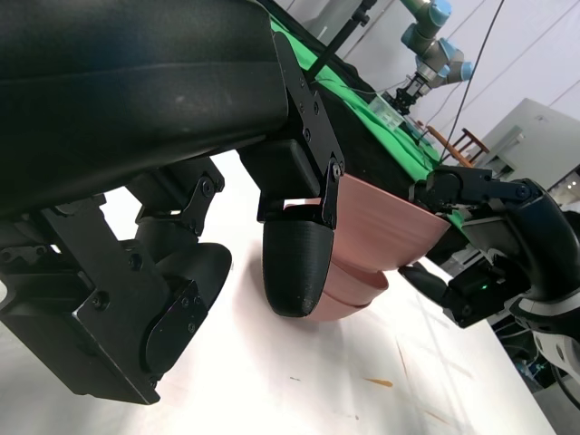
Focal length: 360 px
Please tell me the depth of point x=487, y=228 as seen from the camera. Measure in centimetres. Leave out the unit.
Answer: 25.6
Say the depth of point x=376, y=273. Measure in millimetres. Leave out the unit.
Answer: 305
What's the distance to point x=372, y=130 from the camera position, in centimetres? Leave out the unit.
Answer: 95.4
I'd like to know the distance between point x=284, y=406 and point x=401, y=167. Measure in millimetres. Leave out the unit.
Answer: 855
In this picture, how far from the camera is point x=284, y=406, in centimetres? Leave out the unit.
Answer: 25.4
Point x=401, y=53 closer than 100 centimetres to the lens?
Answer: No.
